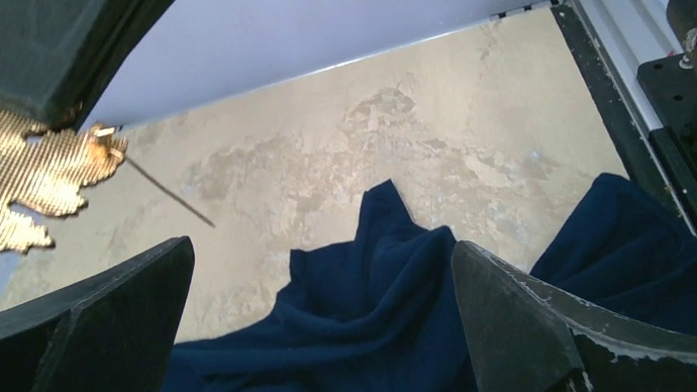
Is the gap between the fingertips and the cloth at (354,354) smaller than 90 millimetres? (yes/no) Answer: no
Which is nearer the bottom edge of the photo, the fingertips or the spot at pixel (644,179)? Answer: the fingertips
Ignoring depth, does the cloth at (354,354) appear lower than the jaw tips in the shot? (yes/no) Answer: yes
